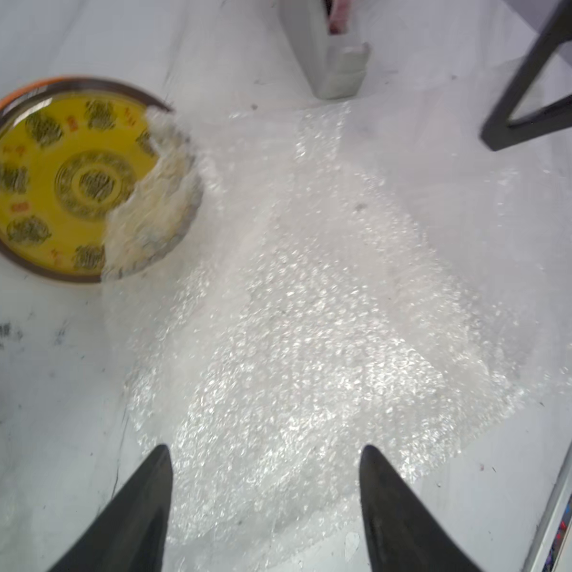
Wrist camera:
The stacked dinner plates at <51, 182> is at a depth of 233 millimetres.
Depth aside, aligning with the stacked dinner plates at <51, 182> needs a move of 160 millimetres left and 43 millimetres up.
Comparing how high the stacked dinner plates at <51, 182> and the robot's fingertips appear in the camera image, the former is higher.
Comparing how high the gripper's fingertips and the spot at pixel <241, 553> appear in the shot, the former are higher.
